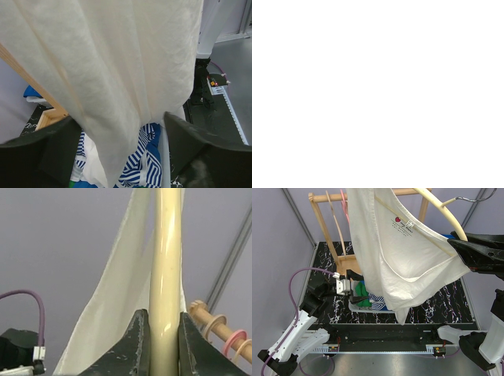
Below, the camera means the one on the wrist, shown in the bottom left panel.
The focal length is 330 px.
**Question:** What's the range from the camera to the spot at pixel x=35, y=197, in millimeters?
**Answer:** 858mm

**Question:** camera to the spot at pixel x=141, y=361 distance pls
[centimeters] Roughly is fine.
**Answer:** 9cm

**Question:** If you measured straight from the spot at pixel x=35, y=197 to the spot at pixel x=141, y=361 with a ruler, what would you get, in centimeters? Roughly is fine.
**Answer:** 83cm

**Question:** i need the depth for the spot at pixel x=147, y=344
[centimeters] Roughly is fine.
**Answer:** 11cm

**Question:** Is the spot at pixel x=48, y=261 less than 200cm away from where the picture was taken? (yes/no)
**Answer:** Yes

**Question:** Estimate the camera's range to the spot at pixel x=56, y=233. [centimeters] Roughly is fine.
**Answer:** 90cm

